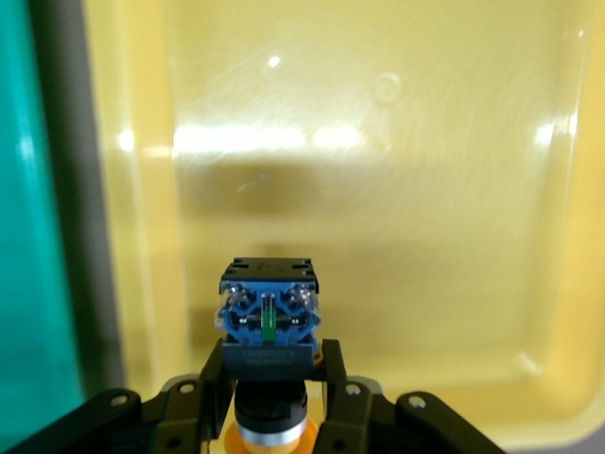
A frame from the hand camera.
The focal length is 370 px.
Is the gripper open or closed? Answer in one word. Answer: Closed
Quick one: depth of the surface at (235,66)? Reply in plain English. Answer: Its depth is about 17.9 centimetres.
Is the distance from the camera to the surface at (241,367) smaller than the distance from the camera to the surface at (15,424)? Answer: Yes.
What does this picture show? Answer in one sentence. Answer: A black gripper holds a small blue and black component with clear parts above a yellow plastic tray, with a teal-green surface visible on the left.
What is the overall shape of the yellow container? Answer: Rectangular with rounded corners
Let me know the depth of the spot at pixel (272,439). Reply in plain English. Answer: Roughly 13.4 centimetres from the viewpoint.
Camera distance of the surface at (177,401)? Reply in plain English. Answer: 11.0 centimetres.
